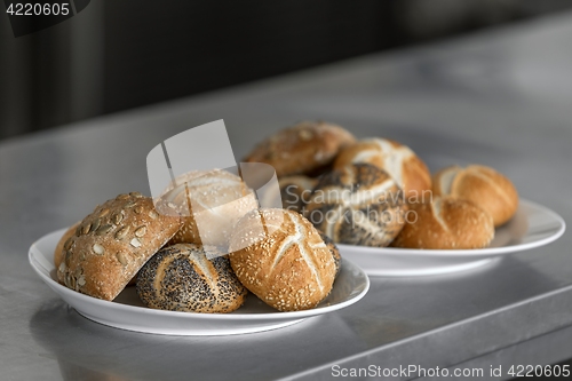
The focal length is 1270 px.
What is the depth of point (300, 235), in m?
1.062
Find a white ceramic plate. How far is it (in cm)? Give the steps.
Pixel: (191, 320)
Edge pixels: (40, 277), (360, 298)
Span in pixels = sqrt((360 - 40)**2 + (298 - 277)**2) = 321 px
Actual span ~ 26.5 cm
Depth = focal length * actual span / span in pixels = 1270 * 26.5 / 321 = 104.8 cm
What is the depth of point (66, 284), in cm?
106.6
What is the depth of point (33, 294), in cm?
114.6
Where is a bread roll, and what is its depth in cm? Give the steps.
Pixel: (113, 245)
Edge pixels: (66, 286), (155, 209)
Span in pixels = sqrt((155 - 66)**2 + (286 - 209)**2) = 118 px
Actual span ~ 9.7 cm
Depth = focal length * actual span / span in pixels = 1270 * 9.7 / 118 = 104.4 cm
